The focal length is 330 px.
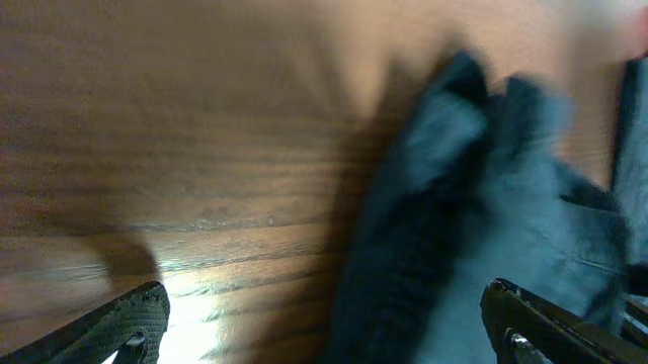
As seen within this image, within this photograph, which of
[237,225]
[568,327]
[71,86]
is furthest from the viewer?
[237,225]

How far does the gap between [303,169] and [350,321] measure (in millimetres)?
69

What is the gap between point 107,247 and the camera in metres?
0.10

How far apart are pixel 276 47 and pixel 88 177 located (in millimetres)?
74

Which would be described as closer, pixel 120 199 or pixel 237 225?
pixel 120 199

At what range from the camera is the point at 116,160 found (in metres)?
0.10

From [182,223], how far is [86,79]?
49 millimetres

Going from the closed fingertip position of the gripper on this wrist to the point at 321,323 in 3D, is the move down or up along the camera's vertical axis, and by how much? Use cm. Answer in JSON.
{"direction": "down", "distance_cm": 2.9}

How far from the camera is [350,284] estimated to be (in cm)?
14.4

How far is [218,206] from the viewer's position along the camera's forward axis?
0.373 ft

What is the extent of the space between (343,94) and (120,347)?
0.11 metres

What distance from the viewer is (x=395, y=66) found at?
15.5 cm

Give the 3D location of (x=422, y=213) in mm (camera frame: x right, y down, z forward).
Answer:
(44, 15, 152)

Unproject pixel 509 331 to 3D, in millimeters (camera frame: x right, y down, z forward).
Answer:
(47, 38, 83)

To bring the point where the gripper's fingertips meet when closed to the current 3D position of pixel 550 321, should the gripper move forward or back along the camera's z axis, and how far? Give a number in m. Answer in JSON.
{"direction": "back", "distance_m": 0.026}

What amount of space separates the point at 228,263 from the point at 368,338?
0.224 ft

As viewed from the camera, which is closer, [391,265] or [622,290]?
[391,265]

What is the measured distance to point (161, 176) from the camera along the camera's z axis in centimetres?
10.2

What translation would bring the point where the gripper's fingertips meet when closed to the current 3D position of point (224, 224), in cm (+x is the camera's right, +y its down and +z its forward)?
(-3.5, -1.9, 2.0)

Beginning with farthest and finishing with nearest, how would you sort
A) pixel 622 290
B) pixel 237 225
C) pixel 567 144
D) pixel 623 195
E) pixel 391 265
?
pixel 623 195, pixel 567 144, pixel 622 290, pixel 391 265, pixel 237 225

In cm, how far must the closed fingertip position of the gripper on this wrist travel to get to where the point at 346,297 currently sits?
5.2

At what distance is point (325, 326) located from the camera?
14.7 cm

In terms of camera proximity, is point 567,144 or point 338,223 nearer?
point 338,223

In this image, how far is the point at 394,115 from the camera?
0.16 m

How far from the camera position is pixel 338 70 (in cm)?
13.6

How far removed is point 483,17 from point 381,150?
0.366 feet

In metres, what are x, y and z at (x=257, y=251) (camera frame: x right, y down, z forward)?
(-0.026, 0.026, 0.124)
